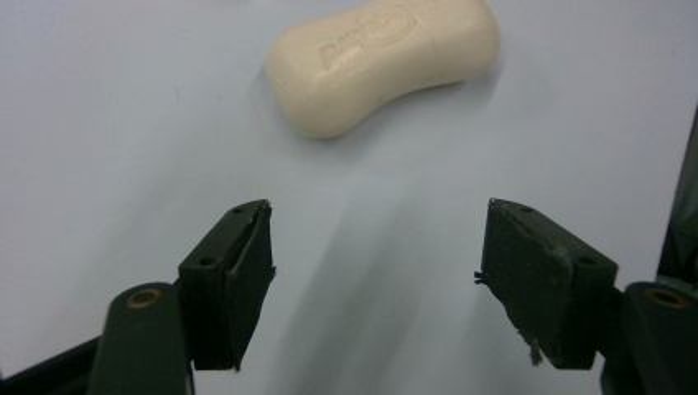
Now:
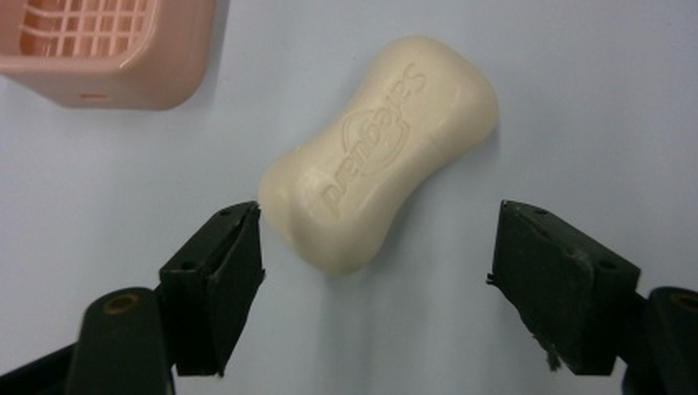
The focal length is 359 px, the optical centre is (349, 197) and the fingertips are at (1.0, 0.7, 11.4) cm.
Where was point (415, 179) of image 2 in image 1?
[407, 79]
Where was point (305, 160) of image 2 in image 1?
[318, 22]
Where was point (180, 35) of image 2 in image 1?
out of view
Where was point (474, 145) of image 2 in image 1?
[469, 67]
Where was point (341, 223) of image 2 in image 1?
[328, 75]
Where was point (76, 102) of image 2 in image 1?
out of view
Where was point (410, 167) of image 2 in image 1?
[406, 55]
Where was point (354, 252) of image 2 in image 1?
[328, 109]
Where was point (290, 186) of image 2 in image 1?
[298, 36]
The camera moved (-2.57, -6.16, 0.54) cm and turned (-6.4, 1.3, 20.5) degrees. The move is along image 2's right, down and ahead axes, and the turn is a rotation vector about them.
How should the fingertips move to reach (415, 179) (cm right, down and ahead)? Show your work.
Match in image 1: (407, 79)
Lens distortion: small
Without the rotation = (407, 79) rotated by (6.4, -1.3, -20.5) degrees = (347, 22)
Parallax in y = 22 - 179 = -157 px
Pixels from centre = 22 - 197 = -175 px
Depth = (focal length * move down - pixels from centre * move ahead) / parallax = (359 * (-6.16) - (-175) * 0.54) / (-157) = (-2211.44 - (-94.5)) / (-157) = -2116.94 / (-157) = 13.5 cm
Right of the camera = (x - centre x) * depth / focal length = (415 - 349) * 13.5 / 359 = 2.5 cm
Down from the camera = (y - centre y) * depth / focal length = (179 - 197) * 13.5 / 359 = -0.7 cm
Offset = (right, down, depth) - fingertips = (2.5, -0.7, 13.5) - (1.0, 0.7, 11.4) = (1.5, -1.4, 2.1) cm
Between the fingers? no
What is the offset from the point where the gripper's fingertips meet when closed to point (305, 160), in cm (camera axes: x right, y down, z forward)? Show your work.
Match in image 1: (318, 22)
Lens distortion: small
Without the rotation = (318, 22) rotated by (6.4, -1.3, -20.5) degrees = (237, -5)
Parallax in y = -5 - 160 = -165 px
Pixels from centre = -5 - 197 = -202 px
Depth = (focal length * move down - pixels from centre * move ahead) / parallax = (359 * (-6.16) - (-202) * 0.54) / (-165) = (-2211.44 - (-109.08)) / (-165) = -2102.36 / (-165) = 12.7 cm
Right of the camera = (x - centre x) * depth / focal length = (305 - 349) * 12.7 / 359 = -1.6 cm
Down from the camera = (y - centre y) * depth / focal length = (160 - 197) * 12.7 / 359 = -1.3 cm
Offset = (right, down, depth) - fingertips = (-1.6, -1.3, 12.7) - (1.0, 0.7, 11.4) = (-2.6, -2.0, 1.3) cm
Between the fingers? no
